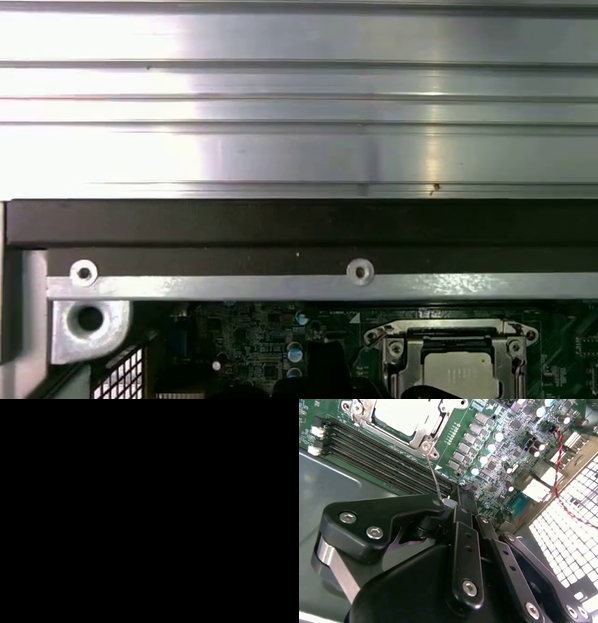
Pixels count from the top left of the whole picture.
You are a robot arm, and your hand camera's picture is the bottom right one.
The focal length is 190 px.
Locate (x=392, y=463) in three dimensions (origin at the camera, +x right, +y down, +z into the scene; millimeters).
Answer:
(-60, -50, 198)

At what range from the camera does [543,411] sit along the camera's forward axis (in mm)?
163

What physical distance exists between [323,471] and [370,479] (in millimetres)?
47

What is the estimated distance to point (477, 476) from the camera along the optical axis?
0.670 feet

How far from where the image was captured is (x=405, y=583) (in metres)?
0.063

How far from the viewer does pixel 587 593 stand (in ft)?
0.381

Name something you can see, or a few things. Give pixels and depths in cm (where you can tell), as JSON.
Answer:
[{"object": "raised thin wire locking lever", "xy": [433, 474]}, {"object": "thin silvery frame-plate cpu cover", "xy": [431, 426], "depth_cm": 17.4}, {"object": "pale silvery square cpu", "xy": [404, 415], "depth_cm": 16.8}]

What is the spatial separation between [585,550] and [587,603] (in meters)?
0.035

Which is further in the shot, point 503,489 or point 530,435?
point 503,489

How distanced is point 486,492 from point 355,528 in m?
0.167

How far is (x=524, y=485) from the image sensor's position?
7.17 inches

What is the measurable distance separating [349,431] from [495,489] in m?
0.164

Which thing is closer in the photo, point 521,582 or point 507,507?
point 521,582

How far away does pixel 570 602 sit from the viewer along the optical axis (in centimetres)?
8.3

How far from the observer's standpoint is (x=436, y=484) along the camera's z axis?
20.9 cm

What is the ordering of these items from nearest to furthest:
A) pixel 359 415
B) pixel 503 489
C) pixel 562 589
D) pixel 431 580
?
pixel 431 580
pixel 562 589
pixel 359 415
pixel 503 489

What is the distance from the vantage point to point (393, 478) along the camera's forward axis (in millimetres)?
207

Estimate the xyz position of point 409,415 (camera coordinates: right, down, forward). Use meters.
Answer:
(-0.036, -0.086, 0.168)
